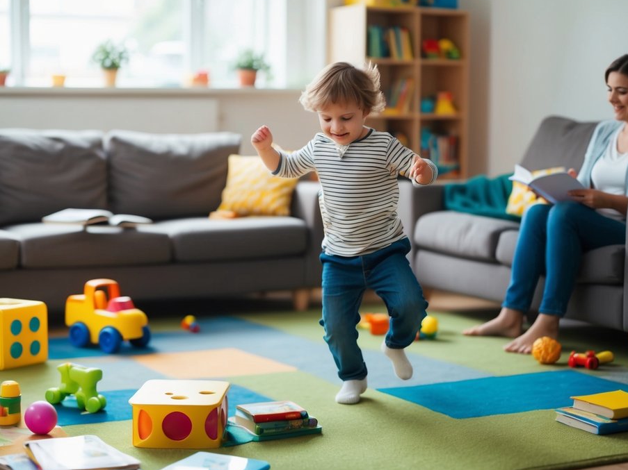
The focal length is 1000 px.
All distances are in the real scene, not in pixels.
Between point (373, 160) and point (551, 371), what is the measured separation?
3.52 feet

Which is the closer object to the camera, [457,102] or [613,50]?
[613,50]

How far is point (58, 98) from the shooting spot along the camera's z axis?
5.18 m

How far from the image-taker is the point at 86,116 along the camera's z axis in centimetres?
527

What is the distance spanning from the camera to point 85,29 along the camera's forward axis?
5513 mm

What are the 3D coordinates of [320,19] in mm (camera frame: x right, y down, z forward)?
(36, -1265, 5834)

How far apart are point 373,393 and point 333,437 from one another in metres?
0.50

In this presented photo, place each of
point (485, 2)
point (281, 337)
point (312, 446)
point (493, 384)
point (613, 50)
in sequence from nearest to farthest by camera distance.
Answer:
point (312, 446) < point (493, 384) < point (281, 337) < point (613, 50) < point (485, 2)

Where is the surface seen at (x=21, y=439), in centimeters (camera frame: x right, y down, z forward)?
(-75, 52, 253)

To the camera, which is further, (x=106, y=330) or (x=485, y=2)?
(x=485, y=2)

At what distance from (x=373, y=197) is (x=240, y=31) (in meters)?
3.32

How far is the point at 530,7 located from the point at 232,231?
7.68 ft

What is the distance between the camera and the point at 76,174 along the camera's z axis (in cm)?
461

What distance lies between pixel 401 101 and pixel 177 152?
156cm

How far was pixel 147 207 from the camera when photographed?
4.76 meters

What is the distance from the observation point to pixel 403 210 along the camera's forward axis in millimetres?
4674

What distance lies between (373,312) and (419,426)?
1.82 meters

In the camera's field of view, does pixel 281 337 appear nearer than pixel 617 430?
No

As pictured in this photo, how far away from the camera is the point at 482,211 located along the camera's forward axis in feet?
14.3

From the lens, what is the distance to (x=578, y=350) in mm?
3747

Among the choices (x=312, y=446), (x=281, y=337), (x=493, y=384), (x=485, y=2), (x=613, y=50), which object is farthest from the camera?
(x=485, y=2)

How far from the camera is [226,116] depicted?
5692 mm

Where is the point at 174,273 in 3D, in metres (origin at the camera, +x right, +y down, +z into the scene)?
(-0.61, 0.17, 4.31)
